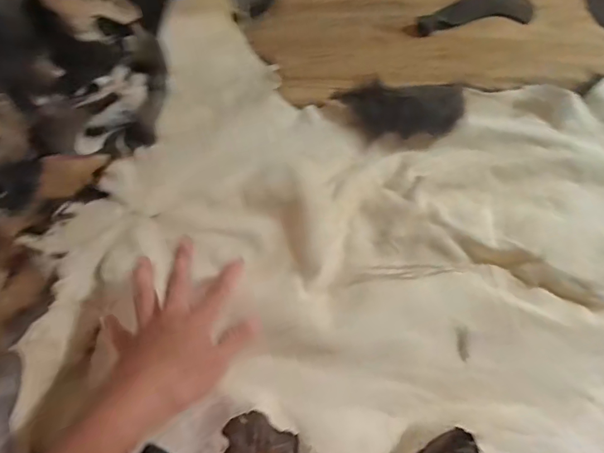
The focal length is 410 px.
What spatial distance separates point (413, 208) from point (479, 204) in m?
0.07

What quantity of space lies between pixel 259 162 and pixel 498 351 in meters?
0.30

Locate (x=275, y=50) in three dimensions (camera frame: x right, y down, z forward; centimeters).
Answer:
(-3.6, -24.3, 55.3)

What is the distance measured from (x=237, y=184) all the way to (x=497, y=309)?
286mm

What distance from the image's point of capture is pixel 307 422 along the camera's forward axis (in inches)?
13.01

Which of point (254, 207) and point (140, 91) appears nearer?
point (254, 207)

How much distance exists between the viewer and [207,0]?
1.739ft

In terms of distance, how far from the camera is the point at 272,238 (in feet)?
1.37

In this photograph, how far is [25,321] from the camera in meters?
0.37

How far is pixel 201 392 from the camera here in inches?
11.55

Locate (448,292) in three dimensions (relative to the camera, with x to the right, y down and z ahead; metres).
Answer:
(0.134, 0.060, 0.364)

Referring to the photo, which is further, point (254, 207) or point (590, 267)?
point (254, 207)

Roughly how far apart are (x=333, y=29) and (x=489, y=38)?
0.700 ft

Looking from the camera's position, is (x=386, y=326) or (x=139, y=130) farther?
(x=139, y=130)

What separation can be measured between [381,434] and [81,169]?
1.320 ft

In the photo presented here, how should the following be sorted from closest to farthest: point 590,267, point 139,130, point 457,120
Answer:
point 590,267 → point 457,120 → point 139,130

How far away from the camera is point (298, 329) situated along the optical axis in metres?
0.37

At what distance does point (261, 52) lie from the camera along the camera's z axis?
21.80 inches

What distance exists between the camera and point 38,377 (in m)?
0.36

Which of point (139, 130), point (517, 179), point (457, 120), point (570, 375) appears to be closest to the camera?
point (570, 375)

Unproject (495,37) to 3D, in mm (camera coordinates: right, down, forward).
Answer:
(257, -252, 499)

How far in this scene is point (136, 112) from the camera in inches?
19.90

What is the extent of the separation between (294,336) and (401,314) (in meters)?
0.10
